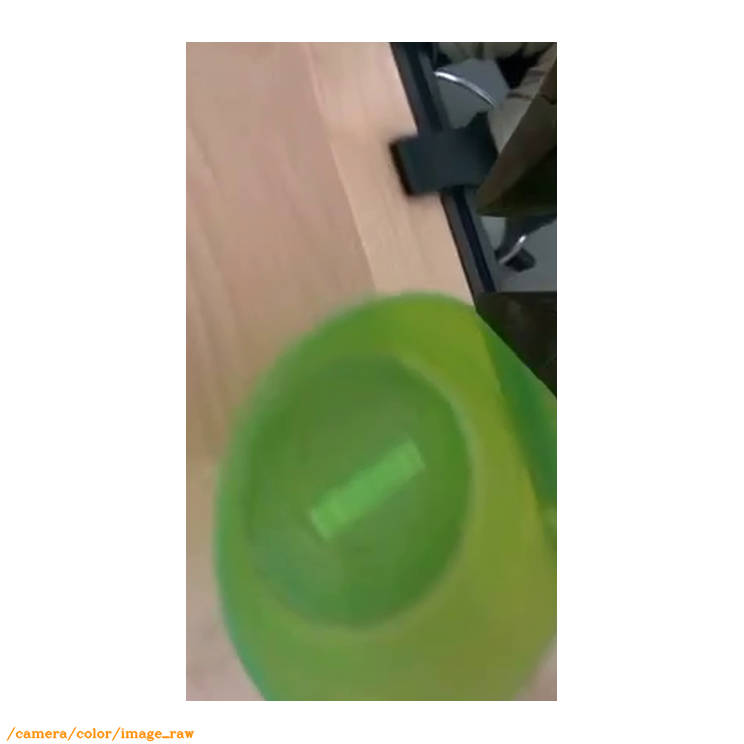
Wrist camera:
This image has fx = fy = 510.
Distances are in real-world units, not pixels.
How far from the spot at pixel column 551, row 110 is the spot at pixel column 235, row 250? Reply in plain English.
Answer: ~13.0 cm
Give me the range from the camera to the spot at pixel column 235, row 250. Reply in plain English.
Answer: 17.3 cm from the camera.
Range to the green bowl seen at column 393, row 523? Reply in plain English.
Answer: It's about 18.6 cm away.
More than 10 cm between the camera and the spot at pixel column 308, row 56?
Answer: Yes.
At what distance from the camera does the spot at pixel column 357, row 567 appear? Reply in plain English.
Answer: That's 17.9 cm.
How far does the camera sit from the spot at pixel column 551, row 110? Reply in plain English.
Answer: Estimated at 6.4 cm.
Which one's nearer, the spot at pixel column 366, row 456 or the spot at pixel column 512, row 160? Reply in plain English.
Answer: The spot at pixel column 512, row 160 is closest.
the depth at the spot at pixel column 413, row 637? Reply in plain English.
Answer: Estimated at 17.4 cm.
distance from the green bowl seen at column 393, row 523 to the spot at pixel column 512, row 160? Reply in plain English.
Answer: Straight line: 13.8 cm.
